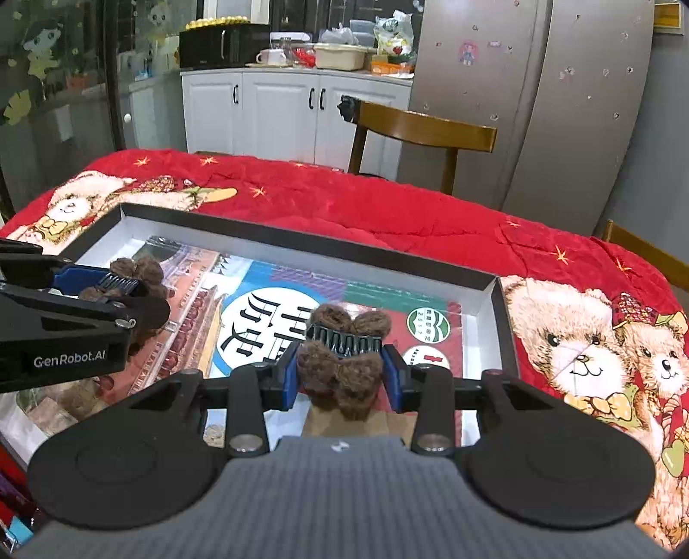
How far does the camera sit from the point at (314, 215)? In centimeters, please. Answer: Approximately 31.9 centimeters
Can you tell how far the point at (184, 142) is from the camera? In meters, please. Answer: Approximately 1.904 meters
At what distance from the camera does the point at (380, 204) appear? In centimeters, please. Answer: Approximately 34.5 centimeters
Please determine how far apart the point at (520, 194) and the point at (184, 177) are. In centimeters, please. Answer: Approximately 119.5 centimeters
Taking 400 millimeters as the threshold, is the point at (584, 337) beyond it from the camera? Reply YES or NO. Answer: NO
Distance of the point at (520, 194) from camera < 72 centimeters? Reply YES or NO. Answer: NO
